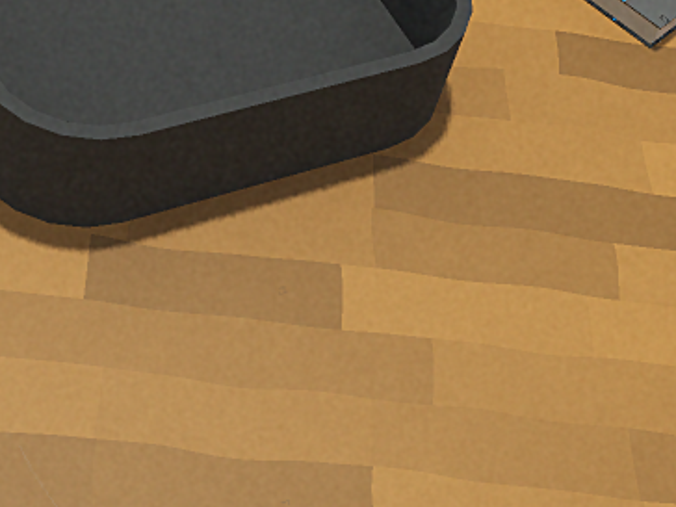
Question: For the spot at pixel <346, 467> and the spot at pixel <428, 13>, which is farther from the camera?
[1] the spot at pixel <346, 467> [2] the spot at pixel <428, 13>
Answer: [2] the spot at pixel <428, 13>

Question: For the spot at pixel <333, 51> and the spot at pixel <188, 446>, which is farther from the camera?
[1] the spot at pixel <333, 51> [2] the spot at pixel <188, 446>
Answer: [1] the spot at pixel <333, 51>

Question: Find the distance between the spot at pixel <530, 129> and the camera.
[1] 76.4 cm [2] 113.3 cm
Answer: [1] 76.4 cm

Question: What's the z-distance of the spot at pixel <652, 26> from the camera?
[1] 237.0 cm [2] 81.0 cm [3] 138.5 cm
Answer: [2] 81.0 cm

